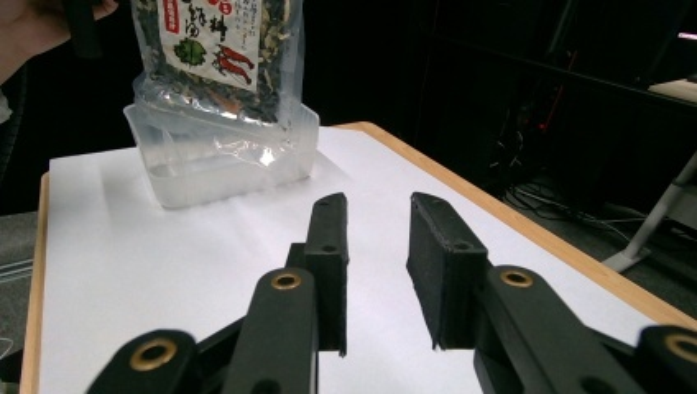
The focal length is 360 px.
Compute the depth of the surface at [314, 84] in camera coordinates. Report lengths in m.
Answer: 1.420 m
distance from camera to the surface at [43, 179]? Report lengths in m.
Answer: 0.483 m
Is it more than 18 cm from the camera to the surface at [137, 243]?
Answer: Yes
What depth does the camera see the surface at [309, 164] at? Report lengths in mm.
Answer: 523 mm
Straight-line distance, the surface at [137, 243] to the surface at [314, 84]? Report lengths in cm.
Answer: 115.1 cm
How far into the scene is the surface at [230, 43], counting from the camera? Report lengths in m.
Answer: 0.332 m
